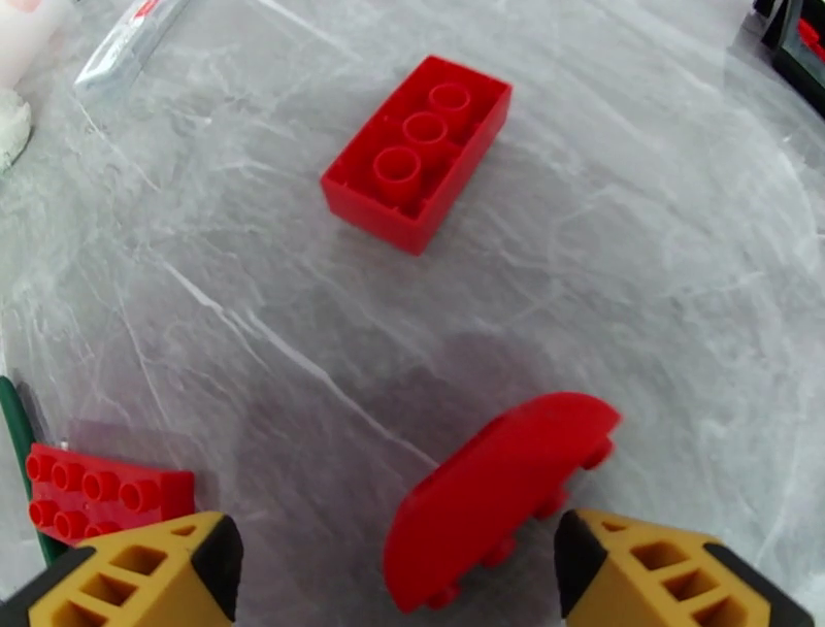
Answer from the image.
(1) Gust hitting the red plate @ (104, 494) on its centre-facing side: would it move right or left in the photo?
[A] right
[B] left
Solution: B
(2) If the photo were flipped vertically, which side would the red plate @ (104, 494) be on, left or right?
[A] right
[B] left
Solution: B
